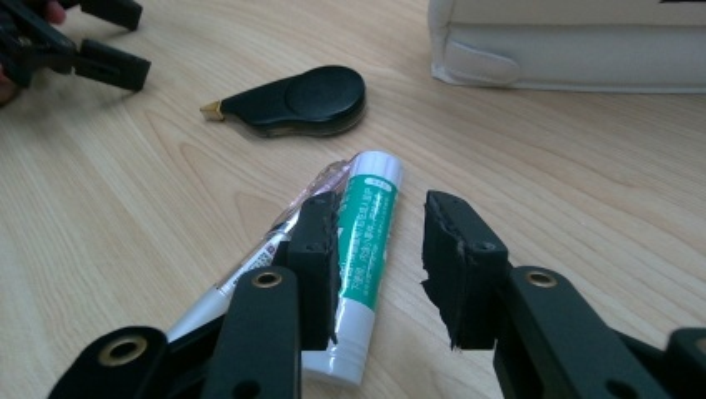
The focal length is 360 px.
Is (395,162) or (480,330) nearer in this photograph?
(480,330)

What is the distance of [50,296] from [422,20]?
284 mm

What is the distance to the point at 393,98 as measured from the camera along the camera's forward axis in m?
0.223

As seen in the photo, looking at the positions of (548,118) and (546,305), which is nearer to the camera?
(546,305)

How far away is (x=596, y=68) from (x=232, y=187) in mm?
202

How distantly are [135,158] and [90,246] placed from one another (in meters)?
0.060

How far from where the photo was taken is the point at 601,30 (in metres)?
0.164

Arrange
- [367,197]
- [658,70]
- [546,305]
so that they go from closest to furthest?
[546,305], [367,197], [658,70]

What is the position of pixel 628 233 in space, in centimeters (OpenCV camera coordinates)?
(12.0, 1.5, 15.6)

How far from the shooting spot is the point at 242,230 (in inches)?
7.05

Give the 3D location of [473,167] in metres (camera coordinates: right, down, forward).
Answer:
(0.063, -0.017, 0.186)

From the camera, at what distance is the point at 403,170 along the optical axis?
7.48 inches

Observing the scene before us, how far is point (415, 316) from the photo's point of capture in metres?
0.146

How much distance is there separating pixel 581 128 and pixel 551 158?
29 millimetres

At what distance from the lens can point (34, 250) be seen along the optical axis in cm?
18.6

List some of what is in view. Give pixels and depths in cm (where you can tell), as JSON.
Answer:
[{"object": "glue stick", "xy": [367, 225], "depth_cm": 14.9}, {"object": "pen", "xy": [240, 270]}]

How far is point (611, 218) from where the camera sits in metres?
0.161

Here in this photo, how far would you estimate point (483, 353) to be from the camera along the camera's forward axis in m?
0.135
